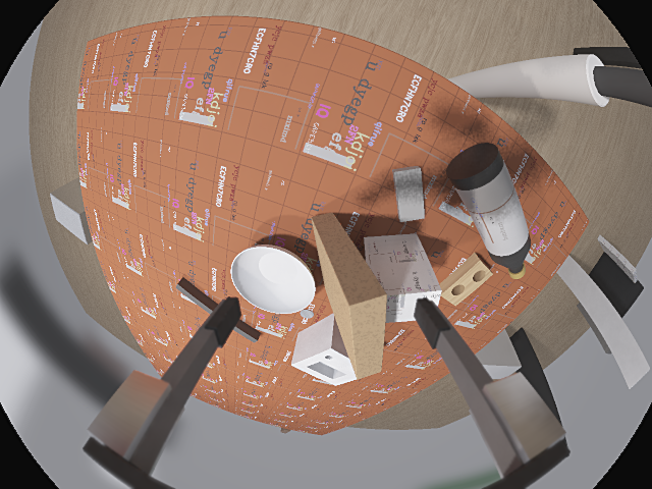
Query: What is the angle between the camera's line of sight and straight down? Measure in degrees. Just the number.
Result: 33
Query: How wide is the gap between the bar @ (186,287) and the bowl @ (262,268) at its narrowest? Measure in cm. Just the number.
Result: 12.1
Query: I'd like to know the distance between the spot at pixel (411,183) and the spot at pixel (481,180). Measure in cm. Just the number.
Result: 8.4
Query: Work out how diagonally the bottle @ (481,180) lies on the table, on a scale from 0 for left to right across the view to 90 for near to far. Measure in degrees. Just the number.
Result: 46
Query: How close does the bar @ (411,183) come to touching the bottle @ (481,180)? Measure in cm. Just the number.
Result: 3.0
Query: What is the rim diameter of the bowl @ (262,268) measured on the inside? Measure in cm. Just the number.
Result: 12.4
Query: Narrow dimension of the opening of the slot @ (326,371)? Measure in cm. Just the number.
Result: 3.8
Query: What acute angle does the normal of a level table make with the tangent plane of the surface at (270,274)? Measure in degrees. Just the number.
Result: 89
